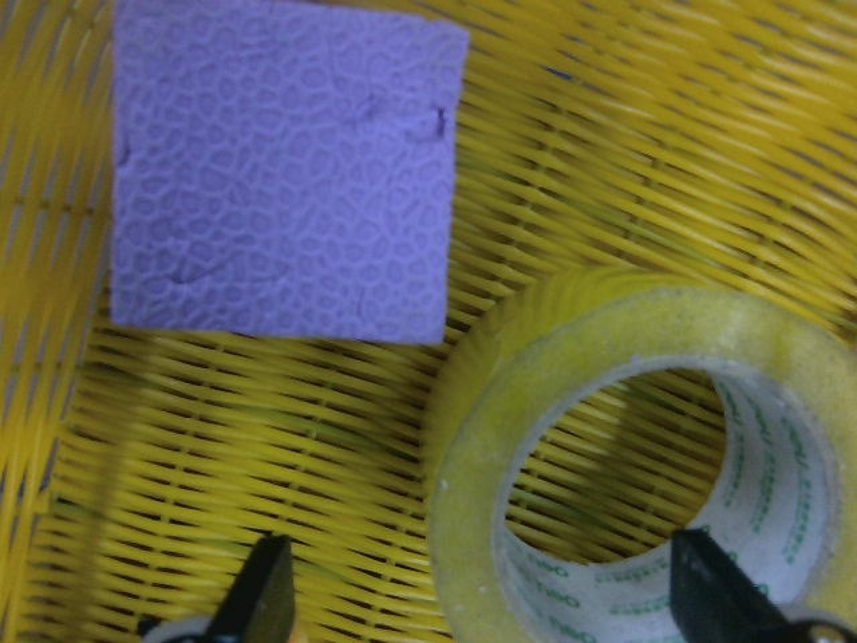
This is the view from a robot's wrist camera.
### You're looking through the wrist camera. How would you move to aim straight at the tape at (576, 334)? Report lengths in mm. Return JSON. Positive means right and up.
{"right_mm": 19, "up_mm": 58}

